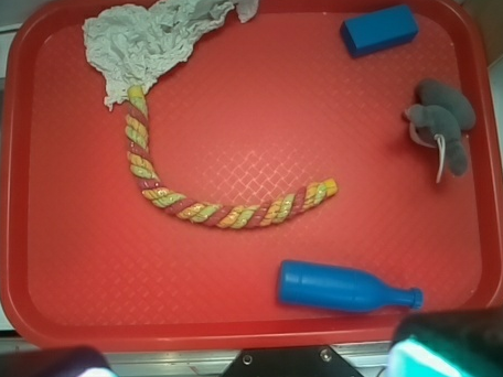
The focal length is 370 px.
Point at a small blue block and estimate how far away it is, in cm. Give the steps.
Pixel: (377, 29)
Edges: (374, 12), (385, 49)
Size in pixels = √((385 - 374)² + (49 - 12)²) = 39 px
Physical size ≈ 3.4 cm
Distance from the camera = focal length · physical size / size in pixels = 370 · 3.4 / 39 = 32.3 cm
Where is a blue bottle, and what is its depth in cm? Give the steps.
Pixel: (344, 289)
Edges: (279, 281), (423, 299)
Size in pixels = √((423 - 279)² + (299 - 281)²) = 145 px
Physical size ≈ 11.3 cm
Distance from the camera = focal length · physical size / size in pixels = 370 · 11.3 / 145 = 28.8 cm
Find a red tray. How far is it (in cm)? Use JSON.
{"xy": [255, 322], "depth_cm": 28.9}
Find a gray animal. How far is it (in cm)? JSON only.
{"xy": [445, 120], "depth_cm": 29.0}
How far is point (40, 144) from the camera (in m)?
0.302
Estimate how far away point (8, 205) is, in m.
0.282
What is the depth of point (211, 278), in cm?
29.4
